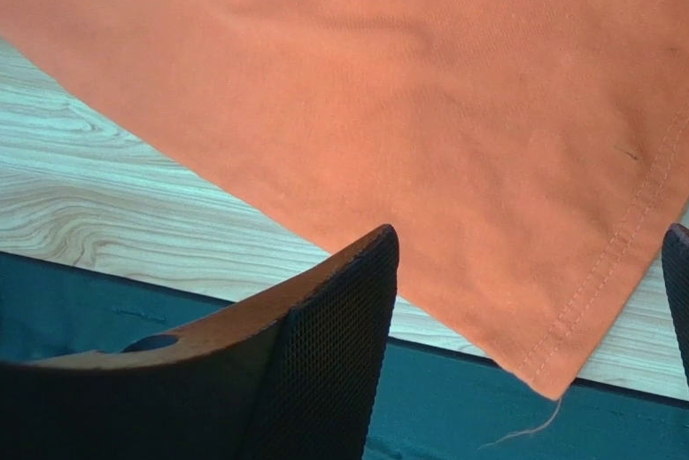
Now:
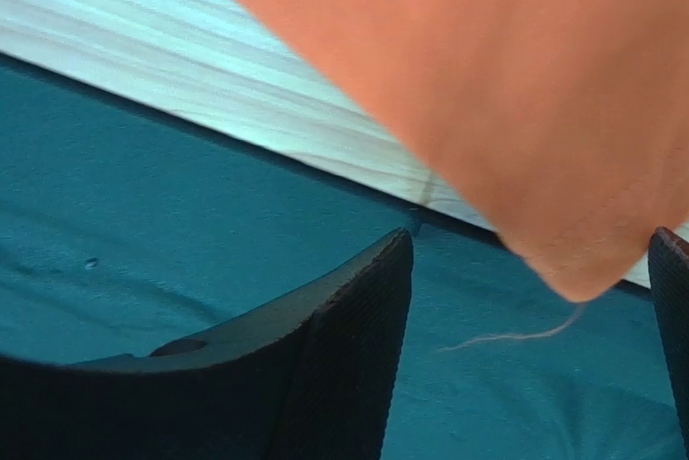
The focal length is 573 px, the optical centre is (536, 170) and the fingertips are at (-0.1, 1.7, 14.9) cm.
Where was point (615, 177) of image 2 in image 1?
[547, 310]
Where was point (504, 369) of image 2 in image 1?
out of view
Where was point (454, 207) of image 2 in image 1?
[470, 349]
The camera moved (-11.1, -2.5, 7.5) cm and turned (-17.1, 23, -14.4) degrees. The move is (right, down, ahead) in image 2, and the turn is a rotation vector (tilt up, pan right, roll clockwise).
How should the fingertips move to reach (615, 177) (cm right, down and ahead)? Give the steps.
Same point in image 1: (547, 310)
Lens distortion: small
Corrected for the turn = (547, 310) rotated by (17.1, -23, 14.4) degrees = (293, 108)
Parallax in x = 293 - 615 = -322 px
Pixels from centre = 293 - 536 = -243 px
Depth = (focal length * move right - pixels from centre * move ahead) / parallax = (573 * (-11.1) - (-243) * 7.5) / (-322) = (-6360.3 - (-1822.5)) / (-322) = -4537.8 / (-322) = 14.1 cm
Right of the camera = (x - centre x) * depth / focal length = (615 - 536) * 14.1 / 573 = 1.9 cm
Down from the camera = (y - centre y) * depth / focal length = (177 - 170) * 14.1 / 573 = 0.2 cm
From the fingertips = (right, down, depth) - fingertips = (1.9, 0.2, 14.1) - (-0.1, 1.7, 14.9) = (2.0, -1.5, -0.8) cm
Is that point where the fingertips would close? maybe
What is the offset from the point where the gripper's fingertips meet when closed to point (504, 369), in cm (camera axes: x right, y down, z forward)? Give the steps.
Same point in image 1: out of view, so can't triangulate
Estimated depth: about 17.5 cm
Right of the camera = (x - centre x) * depth / focal length = (504 - 536) * 17.5 / 573 = -1.0 cm
Down from the camera = (y - centre y) * depth / focal length = (369 - 170) * 17.5 / 573 = 6.1 cm
From the fingertips = (right, down, depth) - fingertips = (-1.0, 6.1, 17.5) - (-0.1, 1.7, 14.9) = (-0.9, 4.4, 2.6) cm
Is that point where the fingertips would close? no
